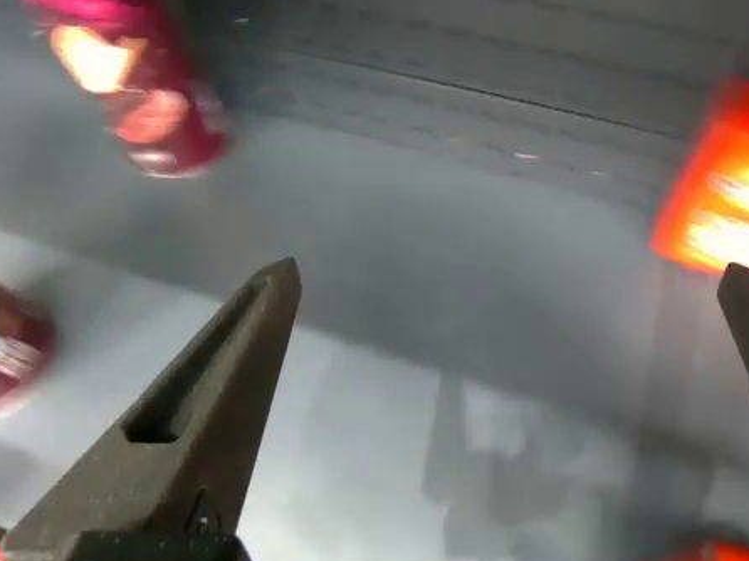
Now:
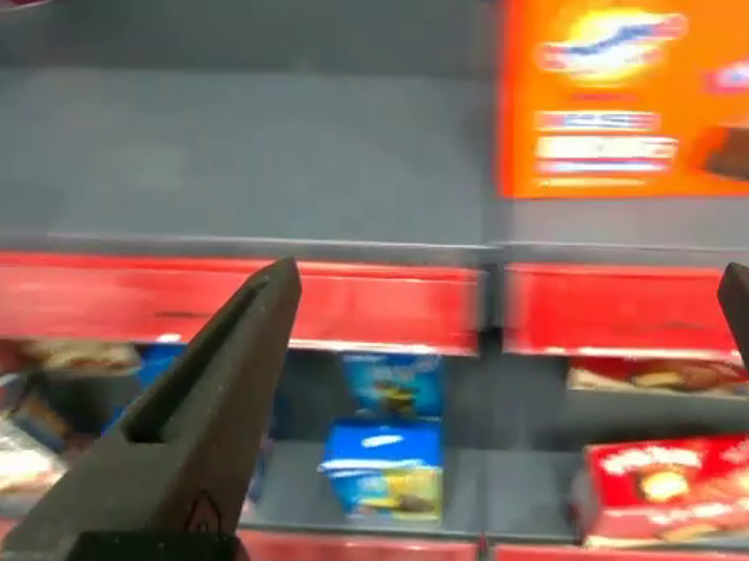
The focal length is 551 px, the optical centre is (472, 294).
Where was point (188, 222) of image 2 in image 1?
out of view
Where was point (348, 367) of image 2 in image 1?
hidden
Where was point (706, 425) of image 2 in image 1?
out of view
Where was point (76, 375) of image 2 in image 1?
hidden
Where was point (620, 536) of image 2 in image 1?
out of view
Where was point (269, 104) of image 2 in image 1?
[402, 429]
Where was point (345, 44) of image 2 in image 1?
[493, 338]
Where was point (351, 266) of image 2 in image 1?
out of view
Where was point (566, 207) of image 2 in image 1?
out of view
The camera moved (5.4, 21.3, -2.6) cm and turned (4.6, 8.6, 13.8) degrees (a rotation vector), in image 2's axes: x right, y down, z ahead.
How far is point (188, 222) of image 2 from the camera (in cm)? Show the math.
Same point in image 1: out of view, so can't triangulate
Depth by eye: about 24.8 cm
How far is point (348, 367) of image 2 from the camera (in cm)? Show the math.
Same point in image 1: hidden, so can't triangulate
Depth by eye: about 58.9 cm
